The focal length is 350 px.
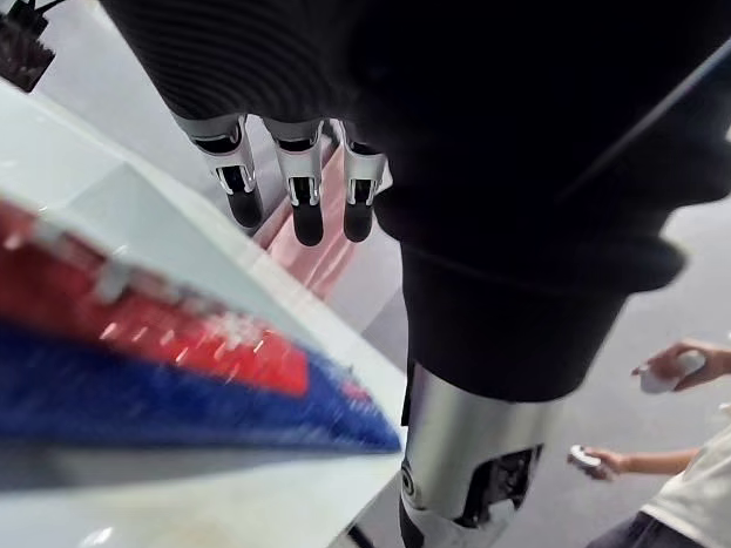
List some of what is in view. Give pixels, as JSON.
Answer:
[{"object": "tube", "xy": [167, 379]}]

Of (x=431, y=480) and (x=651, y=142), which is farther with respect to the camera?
(x=431, y=480)

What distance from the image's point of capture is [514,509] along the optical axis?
0.360ft

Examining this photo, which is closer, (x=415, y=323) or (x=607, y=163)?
(x=607, y=163)

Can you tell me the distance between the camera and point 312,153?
132 millimetres

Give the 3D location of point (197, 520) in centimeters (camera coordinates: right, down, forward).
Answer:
(-3.4, 5.0, 7.2)

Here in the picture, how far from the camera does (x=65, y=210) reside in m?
0.294

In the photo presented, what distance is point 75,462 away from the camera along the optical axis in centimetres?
6.2

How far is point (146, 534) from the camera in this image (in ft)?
0.215

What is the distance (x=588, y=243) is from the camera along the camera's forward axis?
0.059 meters

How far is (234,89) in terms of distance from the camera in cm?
6.2

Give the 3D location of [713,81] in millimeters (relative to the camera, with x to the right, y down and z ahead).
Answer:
(48, -26, 47)

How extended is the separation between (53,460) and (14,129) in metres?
0.312

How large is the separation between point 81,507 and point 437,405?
0.077 metres

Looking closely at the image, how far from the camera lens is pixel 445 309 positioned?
0.080 m

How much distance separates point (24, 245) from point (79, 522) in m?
0.048

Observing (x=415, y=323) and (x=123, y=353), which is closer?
(x=123, y=353)

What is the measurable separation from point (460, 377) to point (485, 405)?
0.010 metres
